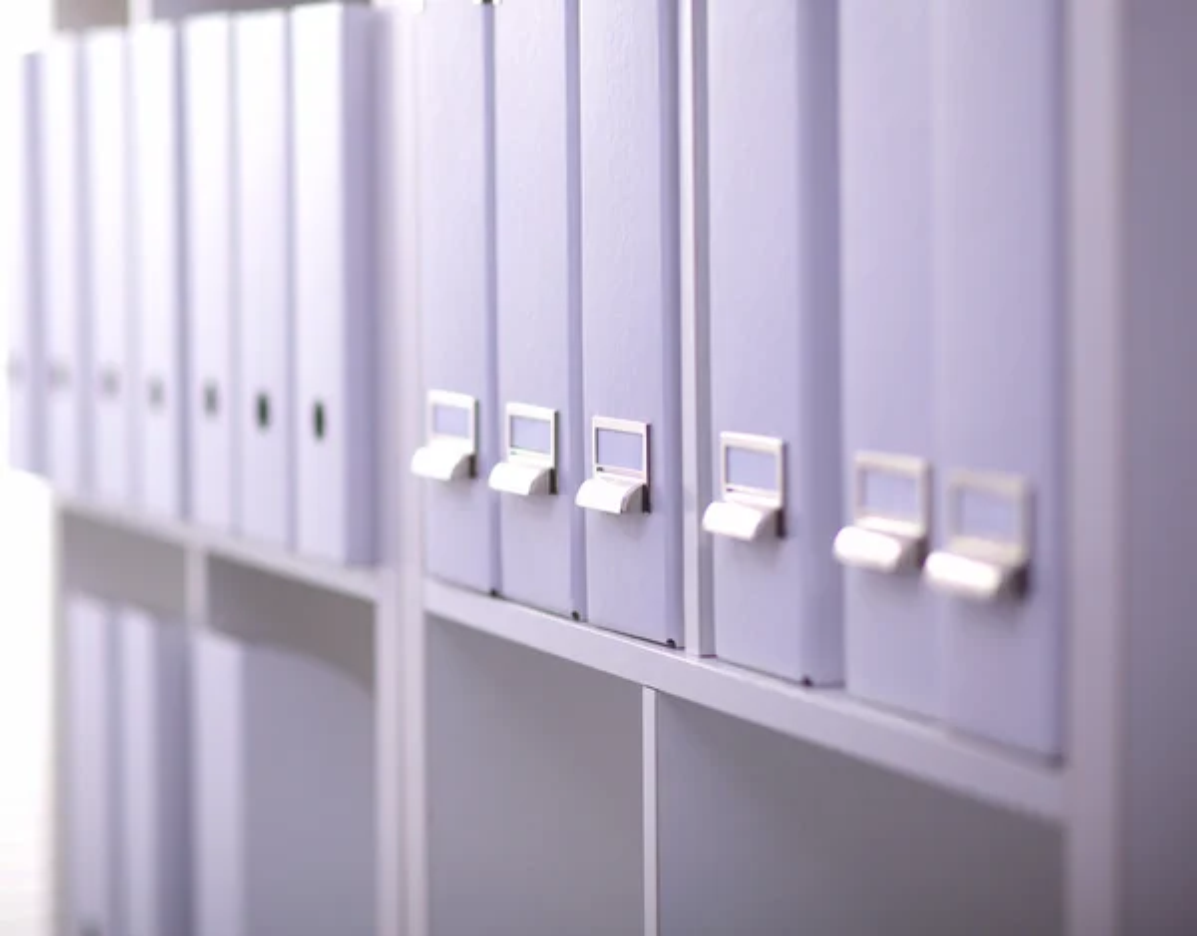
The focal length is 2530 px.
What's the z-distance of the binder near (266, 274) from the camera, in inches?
58.9 in
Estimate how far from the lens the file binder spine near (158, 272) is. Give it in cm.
163.1 cm
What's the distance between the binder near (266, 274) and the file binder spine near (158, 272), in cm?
16.1 cm
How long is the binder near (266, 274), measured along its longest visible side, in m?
0.314 m
